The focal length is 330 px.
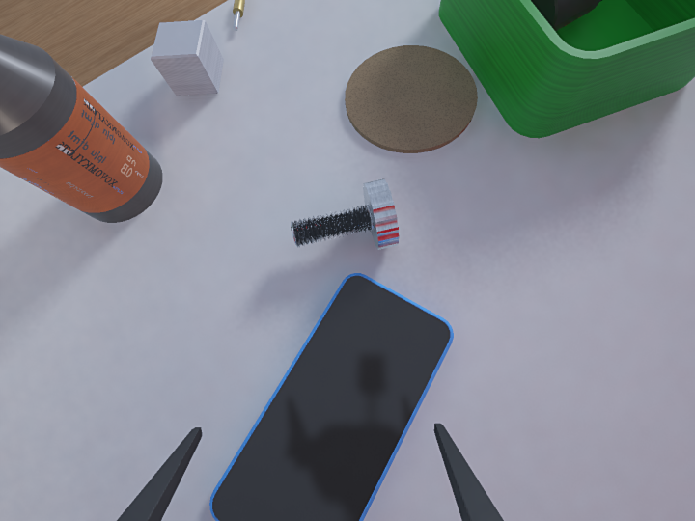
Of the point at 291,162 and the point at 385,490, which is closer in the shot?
the point at 385,490

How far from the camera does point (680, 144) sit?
21.1 cm

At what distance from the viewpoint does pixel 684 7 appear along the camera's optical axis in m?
0.216

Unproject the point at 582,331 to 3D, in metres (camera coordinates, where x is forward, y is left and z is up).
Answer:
(0.180, -0.127, -0.038)

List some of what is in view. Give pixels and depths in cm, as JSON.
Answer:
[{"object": "bottle", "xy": [69, 139], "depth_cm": 16.2}, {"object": "block", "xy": [187, 57], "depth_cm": 22.0}, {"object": "coaster", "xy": [410, 98], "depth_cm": 23.1}, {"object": "plug", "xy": [237, 13], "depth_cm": 26.7}, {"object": "bolt", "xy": [355, 220], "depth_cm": 18.5}, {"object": "phone", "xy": [337, 411], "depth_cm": 16.8}]

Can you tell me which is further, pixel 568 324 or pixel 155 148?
pixel 155 148

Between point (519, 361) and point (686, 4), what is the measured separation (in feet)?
0.839

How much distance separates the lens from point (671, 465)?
15.9 cm

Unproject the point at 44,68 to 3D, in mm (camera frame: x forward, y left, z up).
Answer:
(149, 136, 86)

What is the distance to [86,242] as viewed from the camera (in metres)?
0.218

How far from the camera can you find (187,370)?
188mm

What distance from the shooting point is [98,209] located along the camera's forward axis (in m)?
0.204

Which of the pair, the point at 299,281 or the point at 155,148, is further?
the point at 155,148

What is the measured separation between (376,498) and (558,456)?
0.091 metres

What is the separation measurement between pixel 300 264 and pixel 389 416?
0.097 meters

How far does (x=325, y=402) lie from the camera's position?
17.0cm

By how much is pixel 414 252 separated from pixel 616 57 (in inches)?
5.46

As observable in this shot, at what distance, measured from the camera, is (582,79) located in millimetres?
175
